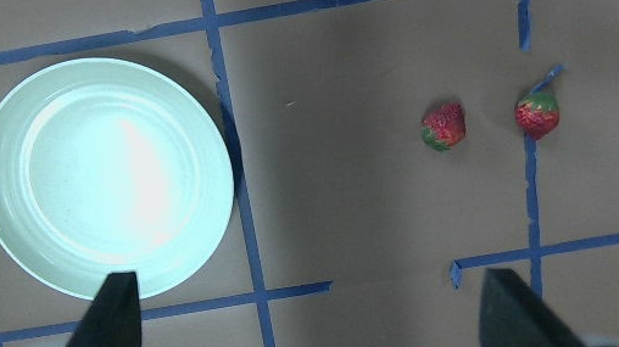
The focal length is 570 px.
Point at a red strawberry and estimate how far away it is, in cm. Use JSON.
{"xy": [444, 130], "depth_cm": 43.0}
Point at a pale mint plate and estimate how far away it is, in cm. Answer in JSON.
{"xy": [105, 177], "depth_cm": 45.9}
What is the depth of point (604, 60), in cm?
44.8
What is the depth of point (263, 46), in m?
0.440
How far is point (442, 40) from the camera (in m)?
0.441
